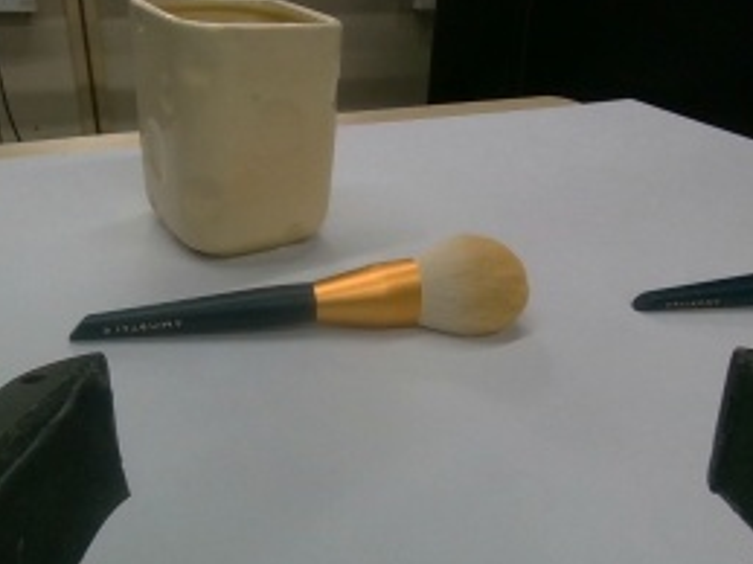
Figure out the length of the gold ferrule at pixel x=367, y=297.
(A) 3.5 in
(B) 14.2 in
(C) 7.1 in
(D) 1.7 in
(D)
